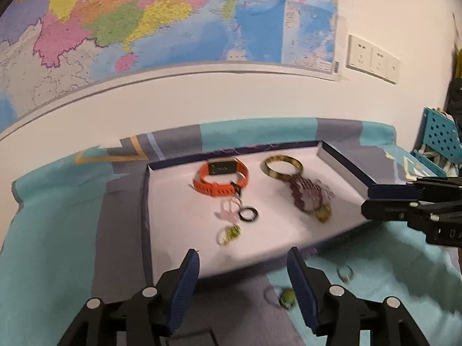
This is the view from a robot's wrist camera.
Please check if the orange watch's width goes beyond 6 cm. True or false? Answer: True
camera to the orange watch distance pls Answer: ~28.0 cm
